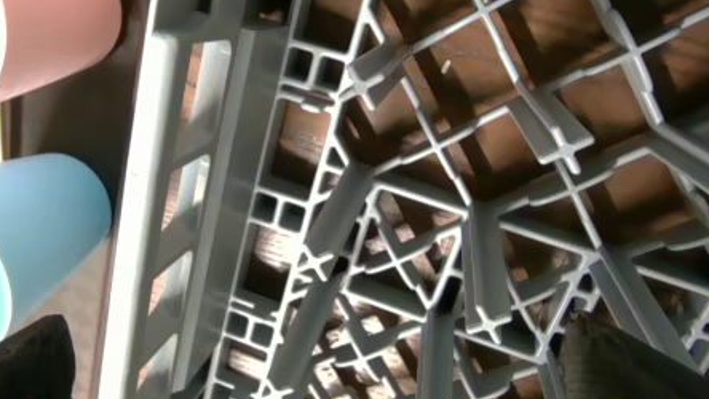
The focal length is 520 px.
depth from camera for the spot at [5, 120]
(Unit: mm) A rough figure will do. Answer in JSON. Answer: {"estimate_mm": 261}
Seen from the camera, which is farther off, the spot at [444, 126] or the spot at [79, 281]? Answer in JSON. Answer: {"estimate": "spot at [79, 281]"}
How far apart are the spot at [79, 281] and the spot at [481, 64] in real space, point to point (mm)? A rough figure will do. Answer in JSON. Answer: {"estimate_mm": 245}
Distance from camera: which is greater, the spot at [497, 221] or the spot at [395, 230]? Answer in JSON. Answer: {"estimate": "spot at [395, 230]"}
what is distance between the spot at [644, 225] and the spot at [444, 126]
(Unit: mm) A rough figure will do. Answer in JSON. Answer: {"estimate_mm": 92}
